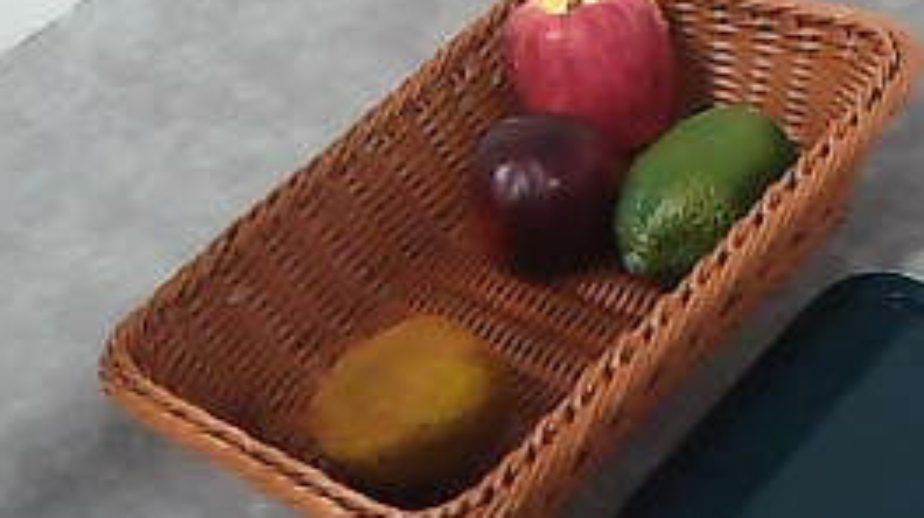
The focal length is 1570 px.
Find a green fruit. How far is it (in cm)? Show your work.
Pixel: (694, 190)
Edge pixels: (620, 258), (766, 112)
Size in the image = sqrt((766 - 620)**2 + (258 - 112)**2) = 206 px
Real size ~ 7.6 cm
Depth = focal length * real size / size in the image = 1570 * 7.6 / 206 = 57.9 cm
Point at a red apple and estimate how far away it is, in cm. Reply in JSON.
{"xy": [600, 43], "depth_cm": 61.6}
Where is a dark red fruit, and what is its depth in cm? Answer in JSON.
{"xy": [547, 180], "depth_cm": 58.2}
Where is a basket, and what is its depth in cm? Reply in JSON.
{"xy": [306, 477], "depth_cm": 50.5}
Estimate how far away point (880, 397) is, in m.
0.552
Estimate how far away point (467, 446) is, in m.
0.539
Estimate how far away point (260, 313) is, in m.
0.609
